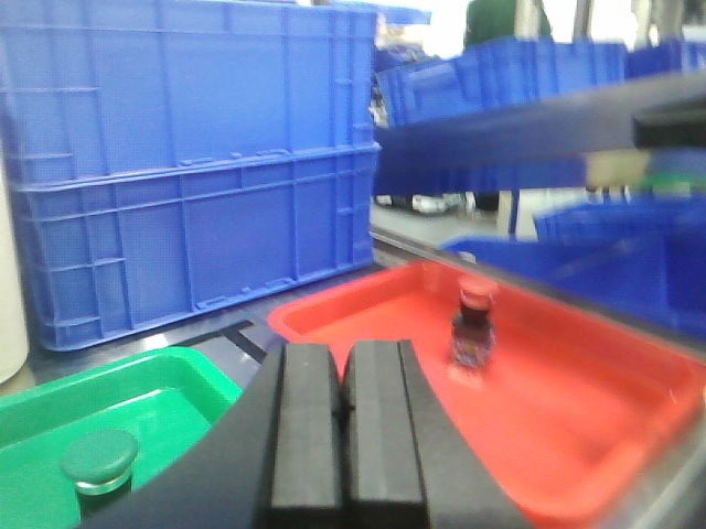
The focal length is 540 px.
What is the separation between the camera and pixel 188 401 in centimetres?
45.4

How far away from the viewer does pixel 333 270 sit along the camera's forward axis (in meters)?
0.712

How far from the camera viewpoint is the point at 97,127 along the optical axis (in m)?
0.487

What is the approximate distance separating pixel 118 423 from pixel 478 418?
28.7 cm

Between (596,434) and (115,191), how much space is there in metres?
0.462

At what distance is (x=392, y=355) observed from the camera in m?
0.107

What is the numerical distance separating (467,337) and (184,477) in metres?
0.462

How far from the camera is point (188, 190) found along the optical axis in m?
0.555

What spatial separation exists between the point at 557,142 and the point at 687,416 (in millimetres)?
329

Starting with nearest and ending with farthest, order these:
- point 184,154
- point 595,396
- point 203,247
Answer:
point 595,396
point 184,154
point 203,247

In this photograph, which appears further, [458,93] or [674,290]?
[674,290]

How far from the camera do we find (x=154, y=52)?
1.644ft

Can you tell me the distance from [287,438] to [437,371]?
0.443 m

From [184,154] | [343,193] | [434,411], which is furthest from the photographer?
[343,193]

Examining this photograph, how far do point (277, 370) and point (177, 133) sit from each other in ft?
1.565

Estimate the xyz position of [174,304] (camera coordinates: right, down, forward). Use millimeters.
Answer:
(-178, 67, 583)

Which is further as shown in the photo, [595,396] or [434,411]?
[595,396]

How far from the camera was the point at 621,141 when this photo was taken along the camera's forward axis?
579mm

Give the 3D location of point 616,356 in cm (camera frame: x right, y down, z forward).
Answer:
(25.7, 10.7, 51.3)

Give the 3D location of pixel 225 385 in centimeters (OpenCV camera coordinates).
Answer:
(-9.1, 11.3, 43.0)

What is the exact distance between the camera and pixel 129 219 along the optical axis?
1.723 feet

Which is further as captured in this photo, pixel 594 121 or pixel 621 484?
pixel 594 121

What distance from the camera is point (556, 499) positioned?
1.075 feet
